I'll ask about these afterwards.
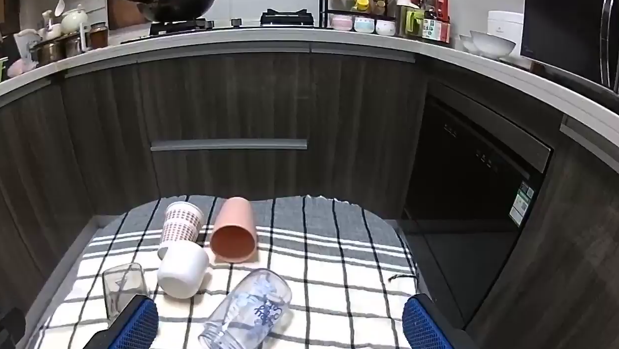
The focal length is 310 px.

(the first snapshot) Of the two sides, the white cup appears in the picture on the left.
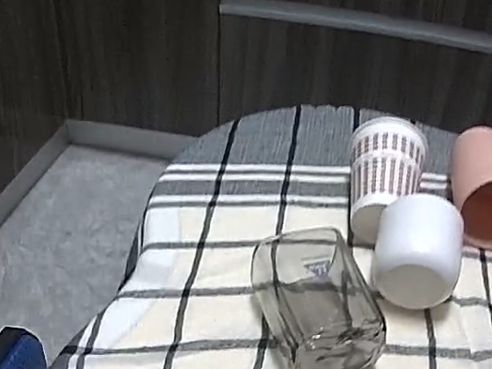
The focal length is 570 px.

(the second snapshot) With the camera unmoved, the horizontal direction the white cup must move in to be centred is left.
